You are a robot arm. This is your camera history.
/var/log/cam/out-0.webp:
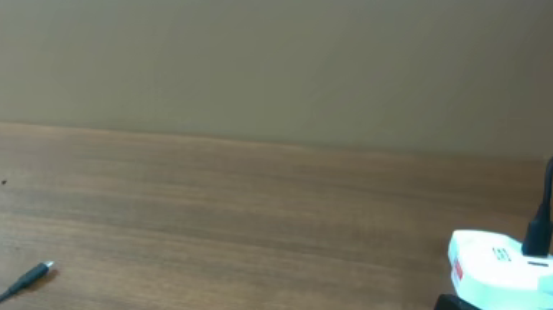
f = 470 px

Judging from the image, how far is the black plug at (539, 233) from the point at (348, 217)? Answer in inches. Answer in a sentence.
Measured in 3D, the distance from the black plug at (539, 233) to the point at (348, 217) is 6.8 inches.

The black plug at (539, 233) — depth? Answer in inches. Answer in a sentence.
From the viewpoint of this photo, the black plug at (539, 233) is 13.7 inches away.

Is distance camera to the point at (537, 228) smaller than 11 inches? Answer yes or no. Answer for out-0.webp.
No

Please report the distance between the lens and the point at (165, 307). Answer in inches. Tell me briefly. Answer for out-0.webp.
The scene depth at the point at (165, 307) is 13.8 inches.

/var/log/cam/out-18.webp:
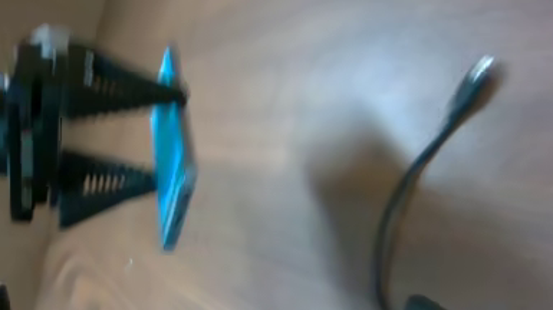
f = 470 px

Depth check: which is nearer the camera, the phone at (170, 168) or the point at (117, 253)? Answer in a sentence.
Between the phone at (170, 168) and the point at (117, 253), the one that comes first in depth is the phone at (170, 168).

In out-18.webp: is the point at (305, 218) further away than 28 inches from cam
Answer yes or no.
No

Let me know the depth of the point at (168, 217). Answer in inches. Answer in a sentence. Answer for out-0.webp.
The camera sees the point at (168, 217) at a depth of 18.1 inches.

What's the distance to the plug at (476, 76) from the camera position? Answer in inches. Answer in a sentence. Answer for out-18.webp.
Relative to the camera, the plug at (476, 76) sits at a depth of 11.7 inches.

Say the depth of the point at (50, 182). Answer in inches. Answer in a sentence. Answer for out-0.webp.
The distance from the camera to the point at (50, 182) is 20.0 inches.

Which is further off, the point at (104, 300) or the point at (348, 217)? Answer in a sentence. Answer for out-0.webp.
Looking at the point at (104, 300) and the point at (348, 217), the one further back is the point at (348, 217).

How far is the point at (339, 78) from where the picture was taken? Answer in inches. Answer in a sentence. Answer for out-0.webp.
Relative to the camera, the point at (339, 78) sits at a depth of 23.5 inches.

